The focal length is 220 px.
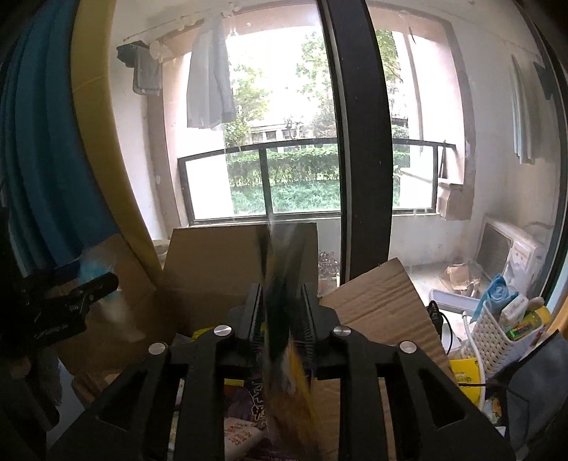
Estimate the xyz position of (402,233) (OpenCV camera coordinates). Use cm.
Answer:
(107.1, 0.6, 173.0)

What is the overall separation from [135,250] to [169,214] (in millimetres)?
1713

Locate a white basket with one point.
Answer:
(497, 330)

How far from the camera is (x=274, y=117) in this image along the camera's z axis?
1274mm

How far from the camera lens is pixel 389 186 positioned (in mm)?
280

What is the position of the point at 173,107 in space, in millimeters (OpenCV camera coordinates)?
(-939, -1092, 1526)

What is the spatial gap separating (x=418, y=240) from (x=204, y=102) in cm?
196.6

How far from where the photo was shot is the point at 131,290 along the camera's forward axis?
0.276 meters

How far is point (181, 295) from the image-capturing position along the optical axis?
0.324 metres

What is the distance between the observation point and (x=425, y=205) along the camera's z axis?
169.4cm

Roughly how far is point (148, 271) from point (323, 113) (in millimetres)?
1319

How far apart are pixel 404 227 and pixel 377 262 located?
1675 mm

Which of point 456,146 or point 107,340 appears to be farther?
point 456,146

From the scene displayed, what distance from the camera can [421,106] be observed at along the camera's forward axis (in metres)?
1.463

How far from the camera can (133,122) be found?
1.274m

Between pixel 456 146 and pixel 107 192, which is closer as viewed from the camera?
pixel 107 192

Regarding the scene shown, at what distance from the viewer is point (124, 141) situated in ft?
4.093

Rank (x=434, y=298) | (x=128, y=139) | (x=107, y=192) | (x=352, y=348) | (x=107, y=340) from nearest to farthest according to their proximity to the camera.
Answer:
(x=352, y=348) → (x=107, y=340) → (x=107, y=192) → (x=434, y=298) → (x=128, y=139)
